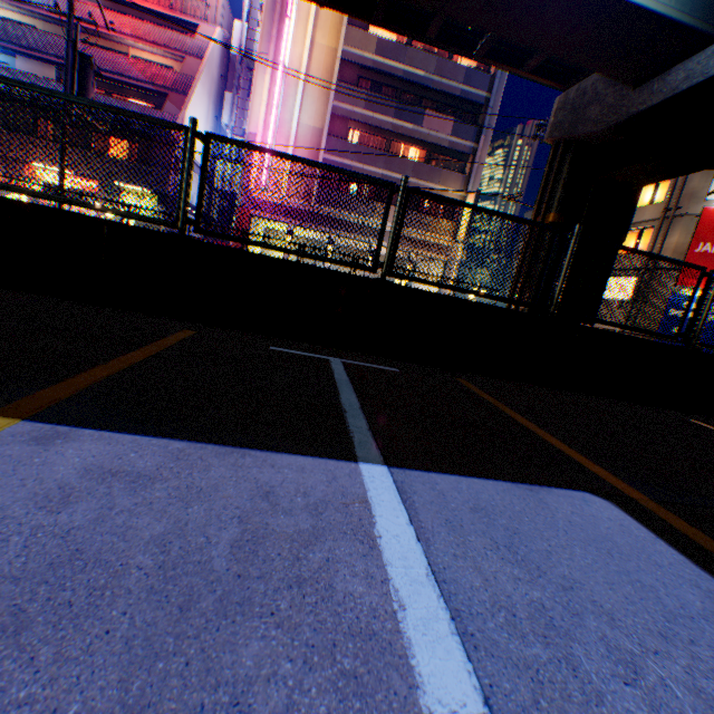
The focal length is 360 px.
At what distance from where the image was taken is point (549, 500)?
1681mm

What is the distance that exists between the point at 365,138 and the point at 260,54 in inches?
311

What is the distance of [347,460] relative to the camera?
165cm

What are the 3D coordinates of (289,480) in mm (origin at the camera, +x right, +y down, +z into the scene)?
(-263, 480, 1389)

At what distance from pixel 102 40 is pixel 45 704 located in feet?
119

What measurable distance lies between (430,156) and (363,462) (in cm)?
2857

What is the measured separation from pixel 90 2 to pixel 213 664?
130ft

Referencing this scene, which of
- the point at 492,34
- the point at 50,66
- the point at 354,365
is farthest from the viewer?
the point at 50,66

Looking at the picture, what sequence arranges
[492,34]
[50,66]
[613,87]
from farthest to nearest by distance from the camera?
[50,66] → [613,87] → [492,34]

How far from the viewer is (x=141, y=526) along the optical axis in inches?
39.7

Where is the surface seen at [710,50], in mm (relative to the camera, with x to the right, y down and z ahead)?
(7820, -6782, 7906)

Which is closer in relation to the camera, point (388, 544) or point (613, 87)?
point (388, 544)

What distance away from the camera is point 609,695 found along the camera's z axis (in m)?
0.81

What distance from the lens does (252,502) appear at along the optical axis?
1.21 metres

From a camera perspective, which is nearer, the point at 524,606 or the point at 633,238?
the point at 524,606

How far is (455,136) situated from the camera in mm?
24047

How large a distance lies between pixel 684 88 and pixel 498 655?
12575mm

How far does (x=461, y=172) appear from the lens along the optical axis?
2622 cm

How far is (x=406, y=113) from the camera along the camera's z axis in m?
23.3

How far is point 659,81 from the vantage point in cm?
902

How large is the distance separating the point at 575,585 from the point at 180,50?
110ft

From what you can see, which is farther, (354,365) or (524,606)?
(354,365)

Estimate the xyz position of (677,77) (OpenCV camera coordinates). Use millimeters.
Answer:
(7686, -6697, 8555)
